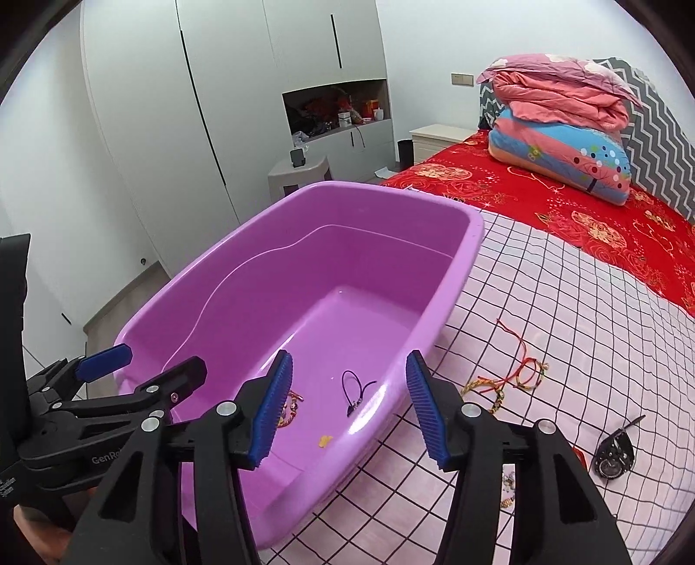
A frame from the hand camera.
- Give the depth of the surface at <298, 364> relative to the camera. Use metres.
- 0.37 metres
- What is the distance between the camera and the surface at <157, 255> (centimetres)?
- 118 centimetres
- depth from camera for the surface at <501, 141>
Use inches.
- 31 inches
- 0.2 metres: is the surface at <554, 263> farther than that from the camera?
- yes
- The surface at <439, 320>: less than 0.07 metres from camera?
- no
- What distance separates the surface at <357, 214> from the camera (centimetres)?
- 36 centimetres
